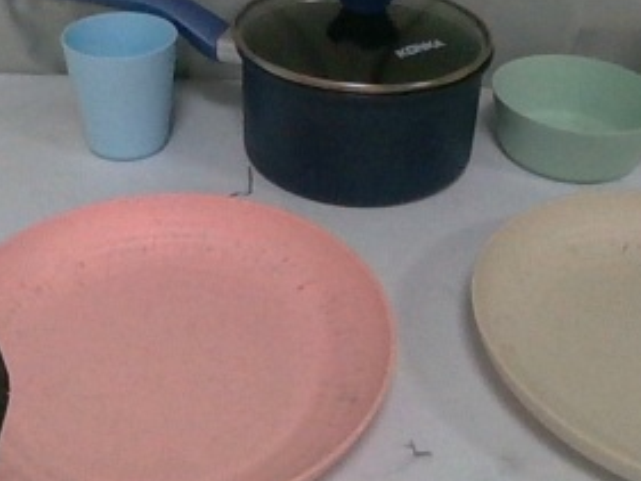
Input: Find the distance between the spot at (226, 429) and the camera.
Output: 42.6cm
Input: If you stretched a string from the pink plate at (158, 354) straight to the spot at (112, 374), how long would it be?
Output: 2.6cm
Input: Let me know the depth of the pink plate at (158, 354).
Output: 46.3cm
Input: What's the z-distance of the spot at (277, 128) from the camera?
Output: 57.0cm
